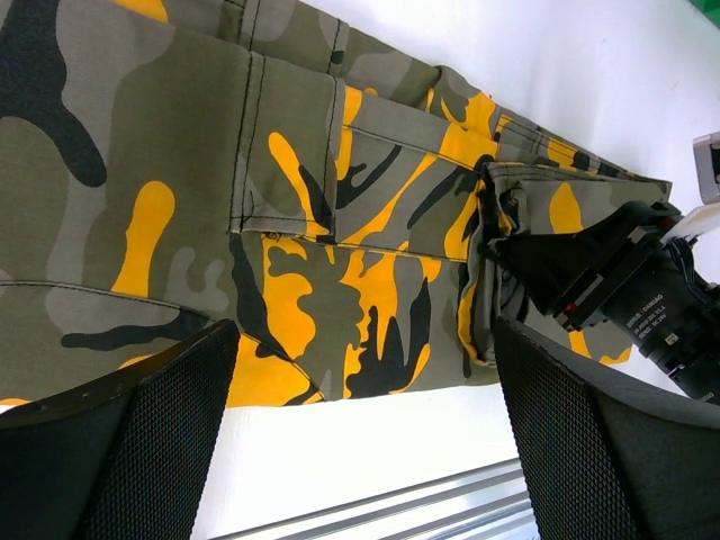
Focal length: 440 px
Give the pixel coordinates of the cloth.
(314, 225)

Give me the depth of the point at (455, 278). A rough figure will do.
Around 14 inches

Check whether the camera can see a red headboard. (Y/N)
N

